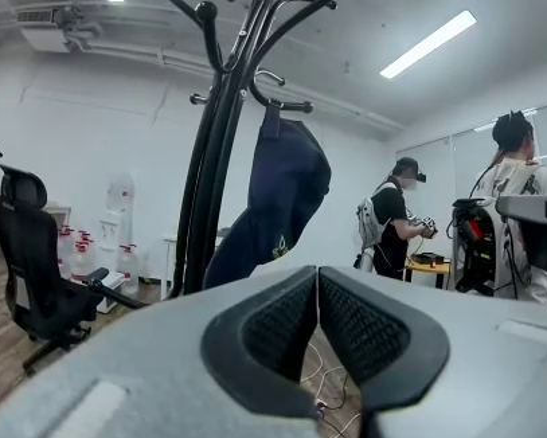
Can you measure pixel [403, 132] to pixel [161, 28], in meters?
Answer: 4.438 meters
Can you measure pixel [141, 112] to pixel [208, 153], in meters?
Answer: 3.124 meters
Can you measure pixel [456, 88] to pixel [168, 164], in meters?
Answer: 4.415 meters
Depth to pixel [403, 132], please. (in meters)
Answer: 2.984 meters
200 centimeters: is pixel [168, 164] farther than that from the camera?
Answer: yes
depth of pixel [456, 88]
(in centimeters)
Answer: 185.3 centimeters
